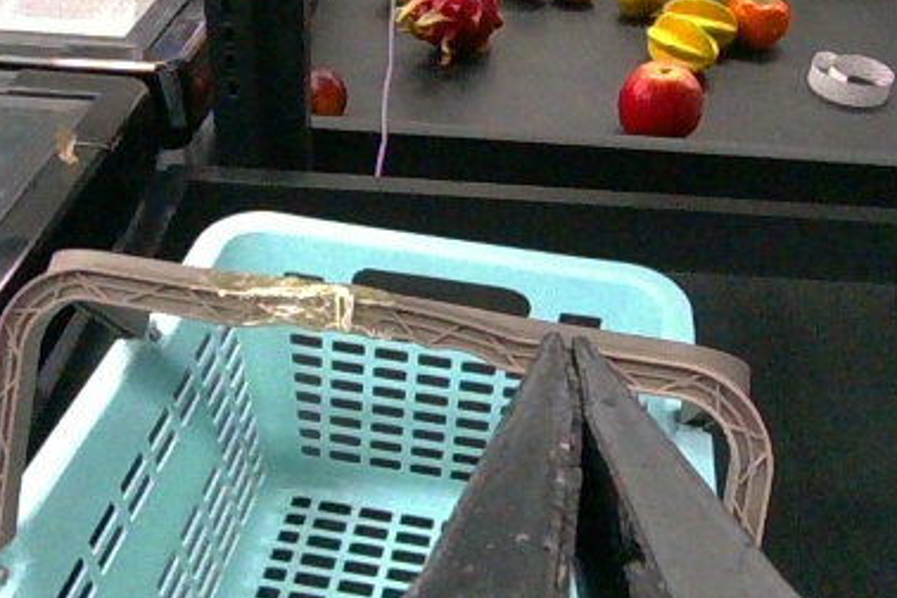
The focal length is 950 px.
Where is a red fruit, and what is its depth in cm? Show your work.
Pixel: (660, 103)
Edge pixels: (620, 99), (703, 99)
Apparent span = 703 - 620 = 83 px
True span ~ 9.2 cm
Distance = focal length * true span / apparent span = 950 * 9.2 / 83 = 105.3 cm
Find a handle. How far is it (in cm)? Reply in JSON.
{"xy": [122, 290], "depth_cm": 34.5}
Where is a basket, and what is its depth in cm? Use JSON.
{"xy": [243, 492], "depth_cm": 60.5}
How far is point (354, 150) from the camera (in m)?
0.939
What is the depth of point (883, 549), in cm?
64.7
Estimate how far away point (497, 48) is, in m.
1.269
